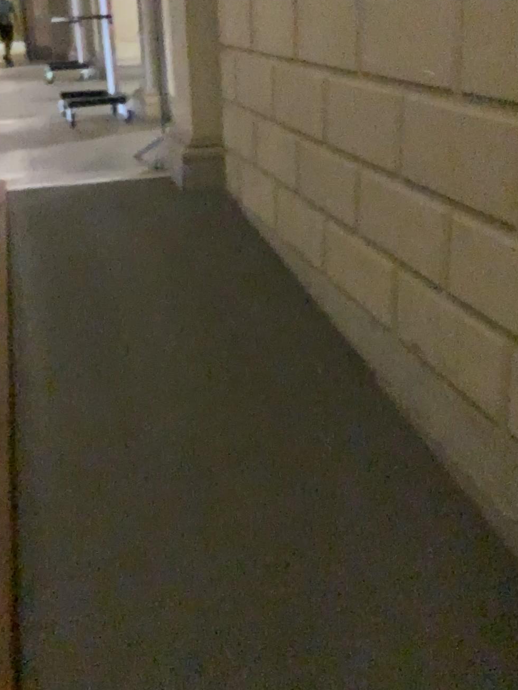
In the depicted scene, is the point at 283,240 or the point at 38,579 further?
the point at 283,240

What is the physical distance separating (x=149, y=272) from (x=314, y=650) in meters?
2.22

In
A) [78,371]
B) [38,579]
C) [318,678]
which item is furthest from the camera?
[78,371]

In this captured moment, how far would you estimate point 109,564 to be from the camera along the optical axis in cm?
217

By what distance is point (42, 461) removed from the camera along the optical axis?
2.56m

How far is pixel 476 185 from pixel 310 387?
102cm

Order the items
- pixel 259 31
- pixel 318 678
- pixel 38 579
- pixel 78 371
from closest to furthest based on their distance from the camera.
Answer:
pixel 318 678 → pixel 38 579 → pixel 78 371 → pixel 259 31

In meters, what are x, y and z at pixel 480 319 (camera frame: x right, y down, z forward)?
(0.58, -0.07, 2.25)

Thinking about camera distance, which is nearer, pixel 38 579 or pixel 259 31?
pixel 38 579

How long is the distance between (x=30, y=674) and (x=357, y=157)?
190cm

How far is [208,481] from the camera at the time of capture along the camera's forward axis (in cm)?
248

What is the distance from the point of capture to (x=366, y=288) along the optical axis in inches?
118

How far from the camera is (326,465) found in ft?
8.33

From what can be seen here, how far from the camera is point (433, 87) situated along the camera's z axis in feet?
7.61

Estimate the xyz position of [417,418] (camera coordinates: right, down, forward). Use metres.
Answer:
(0.50, 0.23, 2.72)

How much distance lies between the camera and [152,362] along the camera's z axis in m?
3.09

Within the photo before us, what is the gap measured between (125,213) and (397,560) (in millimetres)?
2864

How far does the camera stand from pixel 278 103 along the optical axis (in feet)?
12.1

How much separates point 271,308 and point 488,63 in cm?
164

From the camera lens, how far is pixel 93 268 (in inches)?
152

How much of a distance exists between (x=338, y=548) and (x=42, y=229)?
8.95 ft

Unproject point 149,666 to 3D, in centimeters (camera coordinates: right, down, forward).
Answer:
(-24, 70, 189)
